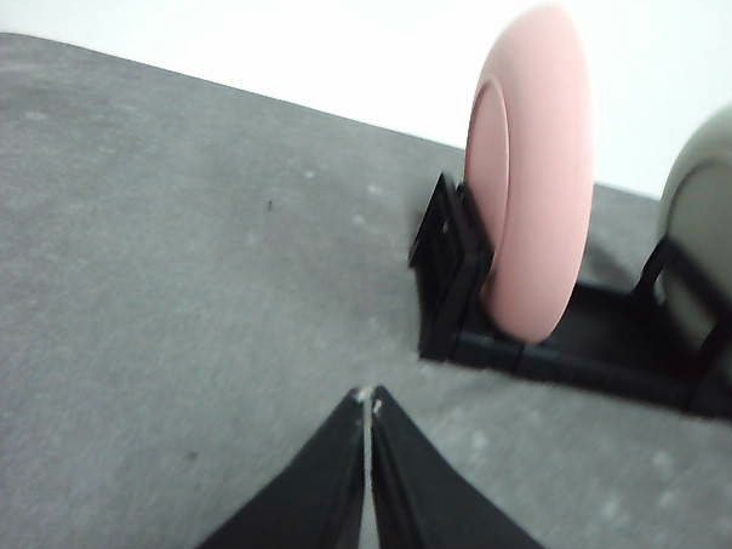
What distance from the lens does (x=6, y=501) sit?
20.8 cm

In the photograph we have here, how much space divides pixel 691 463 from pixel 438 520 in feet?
1.105

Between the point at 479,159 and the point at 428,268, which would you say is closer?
the point at 479,159

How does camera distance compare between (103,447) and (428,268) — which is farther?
(428,268)

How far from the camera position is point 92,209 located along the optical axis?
0.383 meters

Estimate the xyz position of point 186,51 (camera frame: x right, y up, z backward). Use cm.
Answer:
(-21.6, 26.8, -66.3)

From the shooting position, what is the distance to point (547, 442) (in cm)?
31.8

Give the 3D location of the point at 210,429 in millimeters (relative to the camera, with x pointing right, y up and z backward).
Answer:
(-73, -73, -261)

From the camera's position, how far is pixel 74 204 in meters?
0.383

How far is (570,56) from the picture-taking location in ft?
0.853

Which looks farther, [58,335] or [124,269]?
[124,269]

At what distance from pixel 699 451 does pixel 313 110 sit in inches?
21.50

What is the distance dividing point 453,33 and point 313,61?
0.171 metres

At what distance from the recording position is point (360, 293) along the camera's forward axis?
388 millimetres

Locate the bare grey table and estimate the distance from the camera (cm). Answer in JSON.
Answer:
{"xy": [153, 285], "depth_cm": 33.4}

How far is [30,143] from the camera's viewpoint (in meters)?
0.434

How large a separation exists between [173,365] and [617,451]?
0.259m

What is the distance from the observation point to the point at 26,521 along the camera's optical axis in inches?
8.04

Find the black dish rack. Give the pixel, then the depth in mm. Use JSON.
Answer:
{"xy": [455, 285], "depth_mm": 321}

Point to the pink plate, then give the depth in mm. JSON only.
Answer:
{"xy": [532, 164], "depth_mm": 269}
